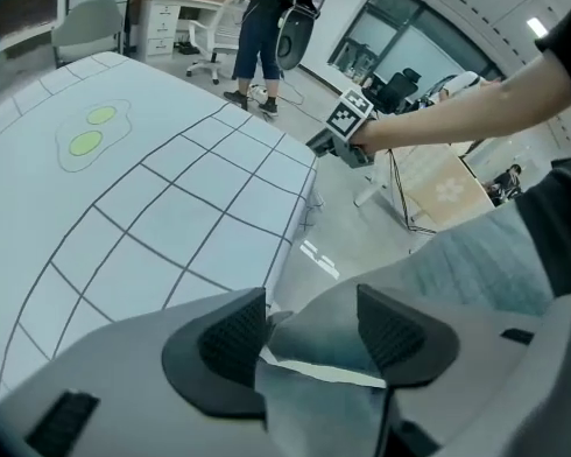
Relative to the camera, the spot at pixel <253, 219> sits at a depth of 18.7 cm.
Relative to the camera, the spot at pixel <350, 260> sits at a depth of 108.8 cm.
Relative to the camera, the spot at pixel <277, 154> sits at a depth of 24.8 cm.
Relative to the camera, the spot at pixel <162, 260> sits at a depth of 14.0 cm.
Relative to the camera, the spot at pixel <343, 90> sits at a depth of 277.2 cm.
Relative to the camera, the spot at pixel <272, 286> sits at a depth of 16.3 cm.
